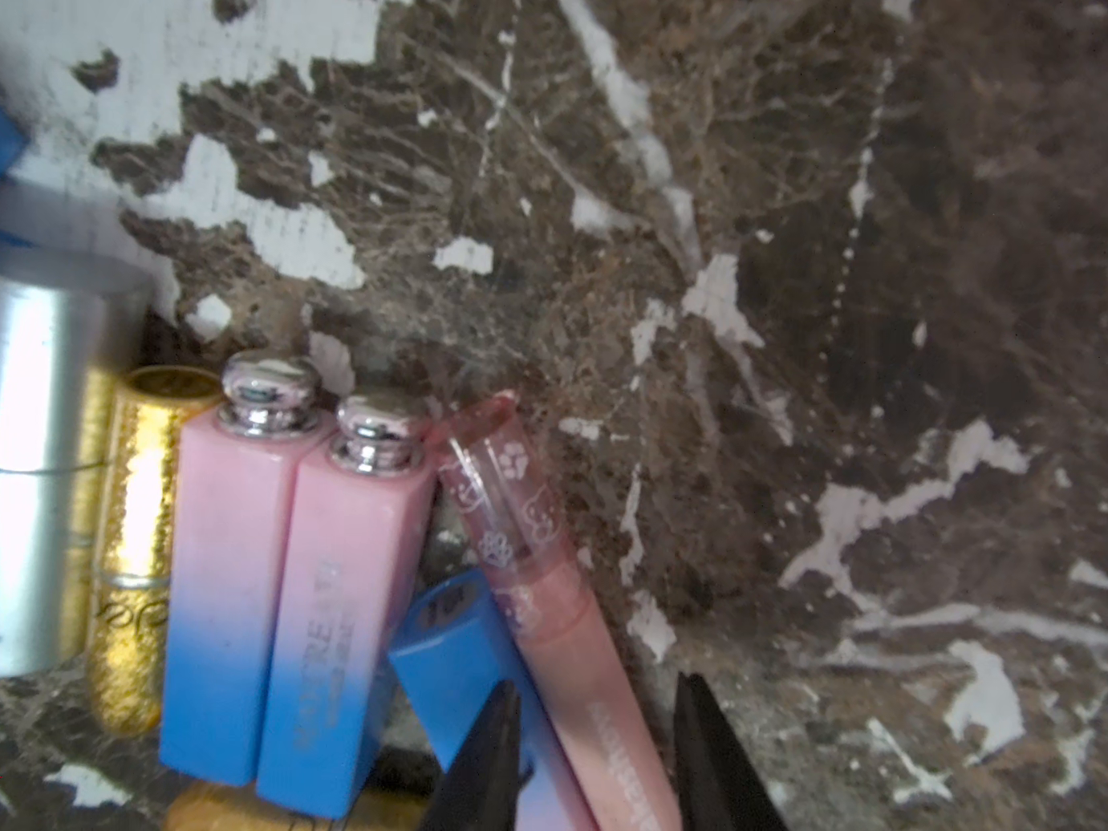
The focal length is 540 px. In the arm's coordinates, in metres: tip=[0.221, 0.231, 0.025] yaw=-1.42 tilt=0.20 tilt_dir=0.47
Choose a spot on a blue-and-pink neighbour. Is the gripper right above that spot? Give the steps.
Blue-and-pink neighbour: at (447, 652)
Spot straight below the gripper: (601, 624)
Error right in the image ≈ -0.028 m
Error up in the image ≈ -0.002 m
Image right, in the arm's axes = (cos(yaw), sin(yaw)) = (cos(-1.42), sin(-1.42)) = (0.150, -0.989)
Image up, in the arm's axes = (-sin(yaw), cos(yaw)) = (0.989, 0.150)
Move = error right · image right + error up · image up = -0.028 · (0.150, -0.989) + (-0.002) · (0.989, 0.150) = (-0.006, 0.027) m
Target = tip + move = (0.221, 0.231) + (-0.006, 0.027) = (0.215, 0.258) m
Distance to move = √((-0.006)² + 0.027²) = 0.028 m
Lined up (within 0.02 m)? 0.028 ≥ 0.02, so no
